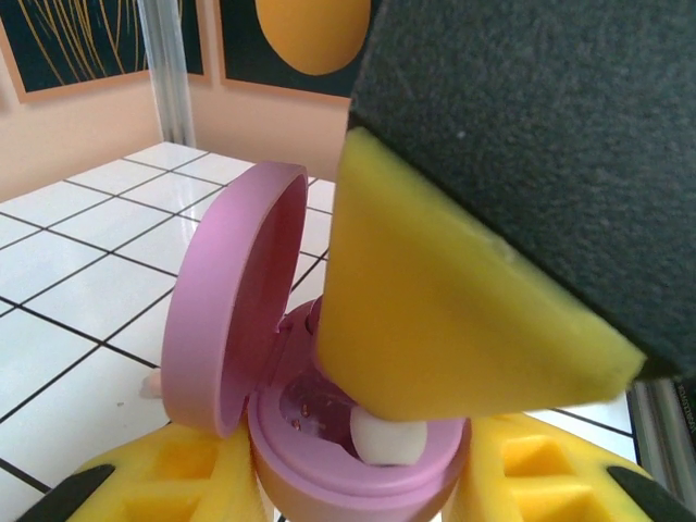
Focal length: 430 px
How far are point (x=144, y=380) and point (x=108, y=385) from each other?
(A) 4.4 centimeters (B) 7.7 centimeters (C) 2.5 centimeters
C
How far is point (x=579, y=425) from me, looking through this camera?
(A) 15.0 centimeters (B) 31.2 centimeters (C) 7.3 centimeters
B
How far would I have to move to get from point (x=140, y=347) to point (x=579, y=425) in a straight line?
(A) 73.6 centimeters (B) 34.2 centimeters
B
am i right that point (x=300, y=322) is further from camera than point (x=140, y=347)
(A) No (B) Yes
A
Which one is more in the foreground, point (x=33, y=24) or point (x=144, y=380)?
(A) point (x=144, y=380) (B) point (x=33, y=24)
A
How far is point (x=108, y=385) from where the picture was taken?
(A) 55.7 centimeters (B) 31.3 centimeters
B
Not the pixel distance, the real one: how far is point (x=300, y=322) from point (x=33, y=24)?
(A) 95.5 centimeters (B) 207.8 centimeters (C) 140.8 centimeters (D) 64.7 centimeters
D
